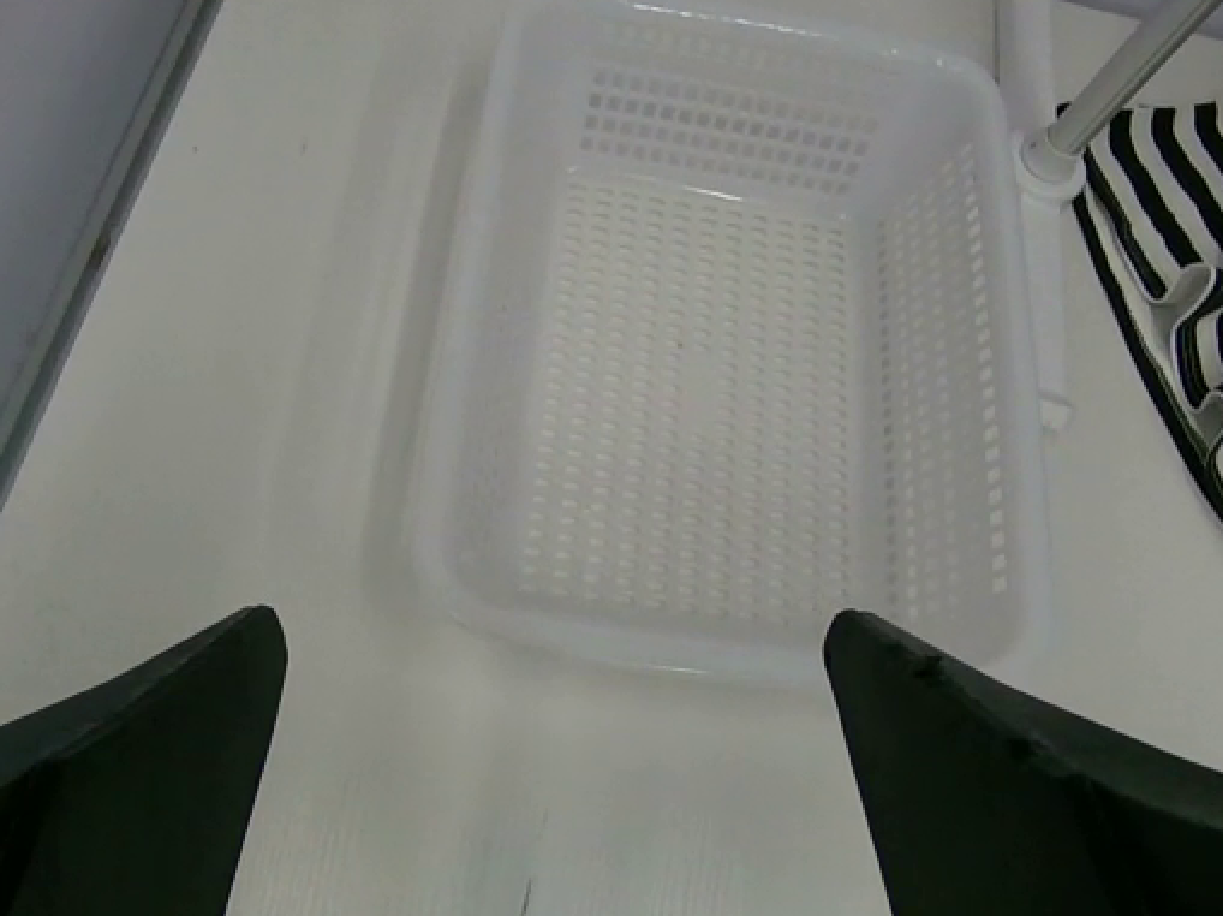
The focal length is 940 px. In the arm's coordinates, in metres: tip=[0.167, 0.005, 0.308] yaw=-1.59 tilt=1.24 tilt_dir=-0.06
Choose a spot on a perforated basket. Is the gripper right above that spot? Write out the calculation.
Perforated basket: at (734, 393)
Where the gripper would land: (485, 791)
Gap right in the image ~ 0.125 m
Gap up in the image ~ 0.213 m
Image right, in the arm's axes = (cos(yaw), sin(yaw)) = (cos(-1.59), sin(-1.59)) = (-0.019, -1.000)
Image up, in the arm's axes = (-sin(yaw), cos(yaw)) = (1.000, -0.019)
Move = gap right * image right + gap up * image up = 0.125 * (-0.019, -1.000) + 0.213 * (1.000, -0.019) = (0.211, -0.129) m
Target = tip + move = (0.167, 0.005) + (0.211, -0.129) = (0.378, -0.124) m
Distance to move = sqrt(0.211**2 + (-0.129)**2) = 0.247 m
Lined up (within 0.02 m)? 0.247 >= 0.02, so no
